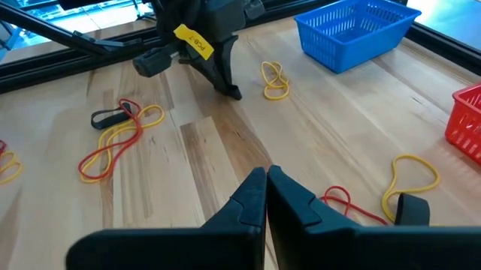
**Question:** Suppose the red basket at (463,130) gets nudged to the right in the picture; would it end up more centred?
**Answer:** no

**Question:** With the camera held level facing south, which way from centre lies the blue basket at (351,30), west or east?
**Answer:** west

